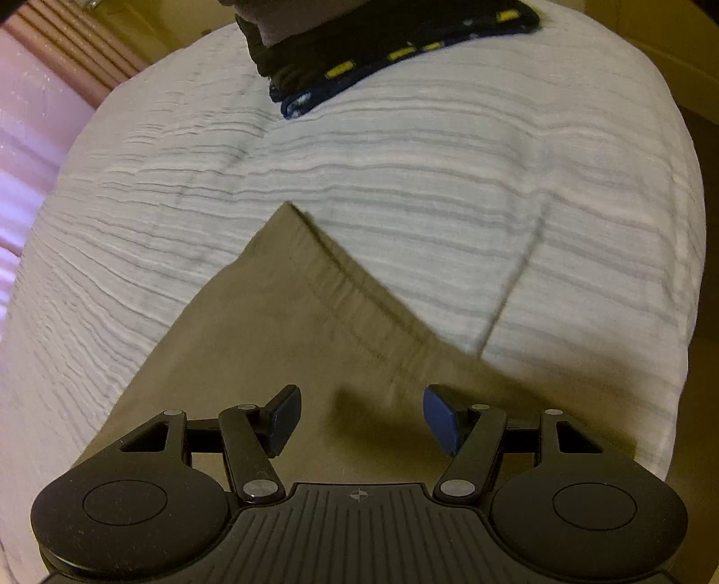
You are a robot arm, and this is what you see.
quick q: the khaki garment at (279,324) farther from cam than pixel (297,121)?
no
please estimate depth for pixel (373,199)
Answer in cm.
Maybe 24.7 cm.
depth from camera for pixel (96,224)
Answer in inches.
That's 17.5 in.
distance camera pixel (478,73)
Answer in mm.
I'd say 237 mm.
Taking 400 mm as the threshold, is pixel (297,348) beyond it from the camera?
no
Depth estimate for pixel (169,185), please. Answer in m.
Roughly 0.377 m.
